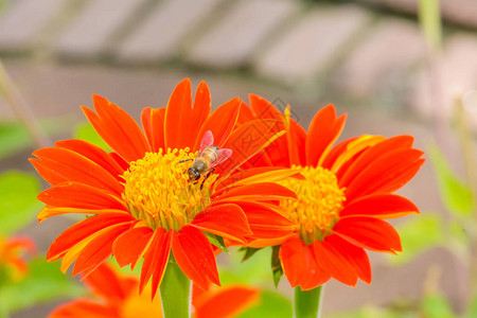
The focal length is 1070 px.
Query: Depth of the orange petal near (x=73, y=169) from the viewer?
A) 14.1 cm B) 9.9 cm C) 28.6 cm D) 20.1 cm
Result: C) 28.6 cm
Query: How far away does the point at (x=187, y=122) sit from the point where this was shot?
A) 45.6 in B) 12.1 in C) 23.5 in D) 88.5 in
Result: B) 12.1 in
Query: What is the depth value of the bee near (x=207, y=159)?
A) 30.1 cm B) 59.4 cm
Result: A) 30.1 cm
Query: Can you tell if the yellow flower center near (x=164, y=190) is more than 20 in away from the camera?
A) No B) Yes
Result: A) No
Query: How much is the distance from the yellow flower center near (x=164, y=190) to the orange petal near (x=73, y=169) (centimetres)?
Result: 3.1 cm
